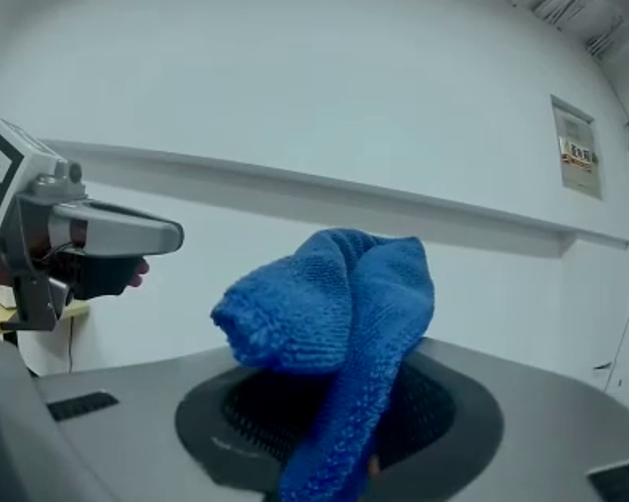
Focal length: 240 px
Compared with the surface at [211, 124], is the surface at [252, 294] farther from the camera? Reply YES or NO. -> NO
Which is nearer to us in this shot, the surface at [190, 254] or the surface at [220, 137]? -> The surface at [220, 137]
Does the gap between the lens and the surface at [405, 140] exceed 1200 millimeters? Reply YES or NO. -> NO
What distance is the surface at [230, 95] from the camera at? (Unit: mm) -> 786 millimeters
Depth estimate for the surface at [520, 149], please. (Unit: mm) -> 788 millimeters
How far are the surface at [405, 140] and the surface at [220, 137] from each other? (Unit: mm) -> 683 millimeters
